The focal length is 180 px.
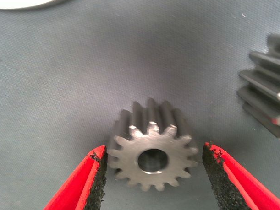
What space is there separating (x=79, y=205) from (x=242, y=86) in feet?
0.299

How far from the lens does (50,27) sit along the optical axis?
0.255 ft

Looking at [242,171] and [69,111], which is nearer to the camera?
[242,171]

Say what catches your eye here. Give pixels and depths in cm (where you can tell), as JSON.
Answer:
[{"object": "larger gear", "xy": [266, 89], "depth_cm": 7.1}, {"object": "smaller gear", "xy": [151, 151]}]

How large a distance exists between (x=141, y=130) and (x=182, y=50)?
0.137ft

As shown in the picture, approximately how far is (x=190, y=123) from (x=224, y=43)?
0.046 metres

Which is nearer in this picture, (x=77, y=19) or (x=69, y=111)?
(x=77, y=19)

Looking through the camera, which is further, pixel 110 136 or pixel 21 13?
pixel 110 136

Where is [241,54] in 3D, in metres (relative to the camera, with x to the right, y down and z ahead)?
(0.049, -0.024, 0.083)

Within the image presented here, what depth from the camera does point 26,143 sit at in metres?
0.108

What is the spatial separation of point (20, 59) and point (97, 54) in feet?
0.125

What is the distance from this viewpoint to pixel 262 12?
0.244ft

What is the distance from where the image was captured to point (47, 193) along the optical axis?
0.424 feet

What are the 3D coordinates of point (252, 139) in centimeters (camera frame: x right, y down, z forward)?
(6.9, 2.1, 10.7)

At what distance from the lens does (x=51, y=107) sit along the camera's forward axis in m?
0.097

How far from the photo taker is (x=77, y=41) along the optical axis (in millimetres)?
81

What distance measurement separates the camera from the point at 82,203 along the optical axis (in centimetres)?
6.0

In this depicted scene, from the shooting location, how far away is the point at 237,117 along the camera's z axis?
0.100 metres
